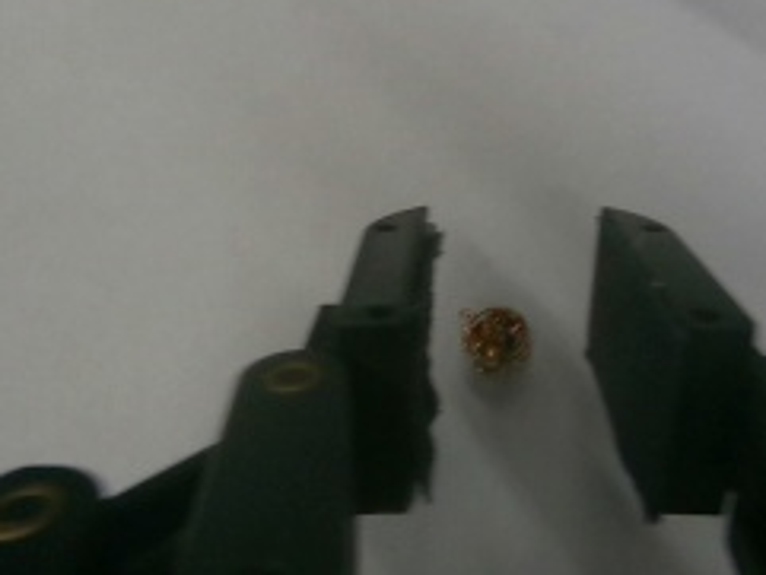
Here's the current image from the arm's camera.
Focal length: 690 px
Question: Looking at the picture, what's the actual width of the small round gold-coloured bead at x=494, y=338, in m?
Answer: About 0.012 meters, judging by the image.

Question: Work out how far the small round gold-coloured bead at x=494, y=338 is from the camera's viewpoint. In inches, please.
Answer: Close to 4.9 inches.

